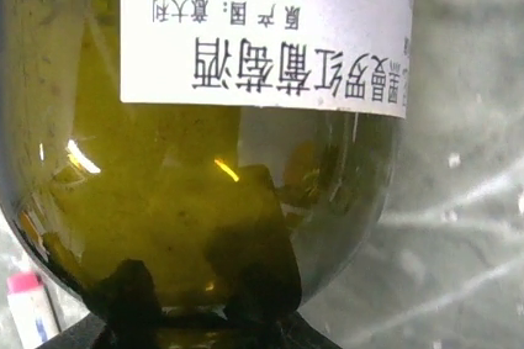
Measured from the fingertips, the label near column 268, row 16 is 0.09m away.
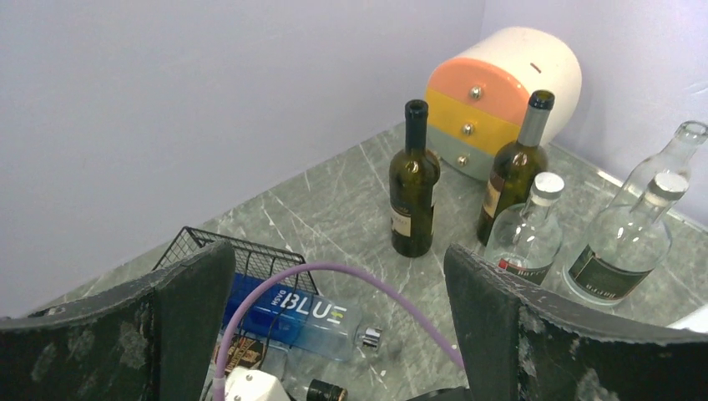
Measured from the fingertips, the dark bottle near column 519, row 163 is 0.43m away.
